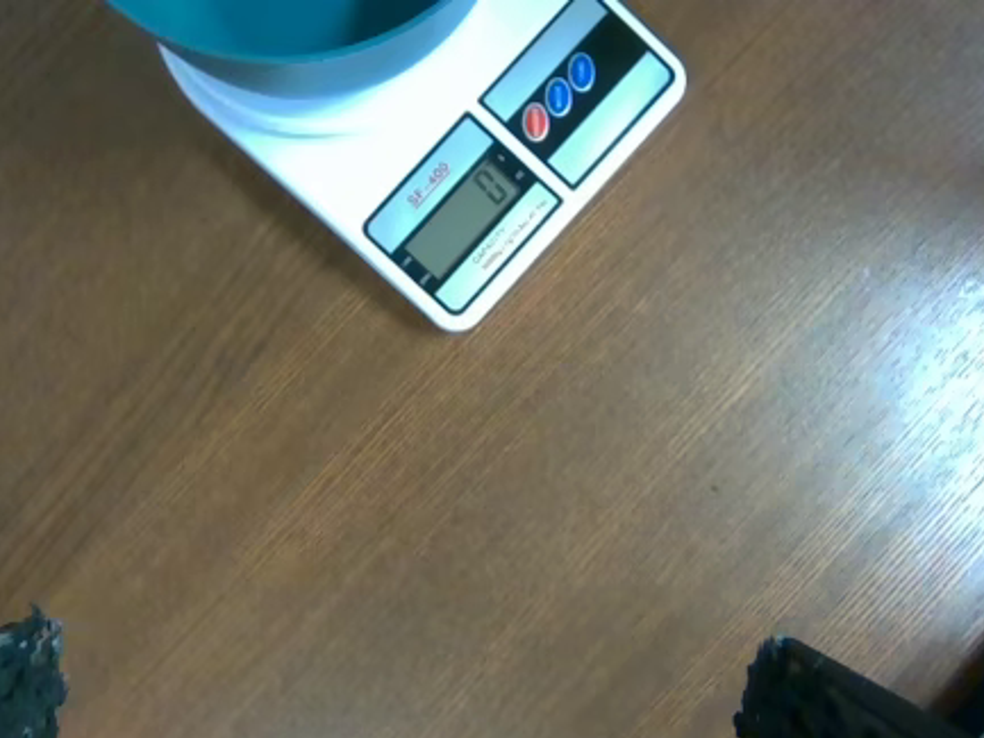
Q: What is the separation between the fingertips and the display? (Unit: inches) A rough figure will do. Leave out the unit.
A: 10
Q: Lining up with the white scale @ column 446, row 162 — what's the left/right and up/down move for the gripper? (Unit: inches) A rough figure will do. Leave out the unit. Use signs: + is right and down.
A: (1, -1)
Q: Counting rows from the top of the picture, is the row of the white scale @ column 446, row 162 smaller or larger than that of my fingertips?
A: smaller
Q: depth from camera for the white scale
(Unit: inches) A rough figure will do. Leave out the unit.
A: 12
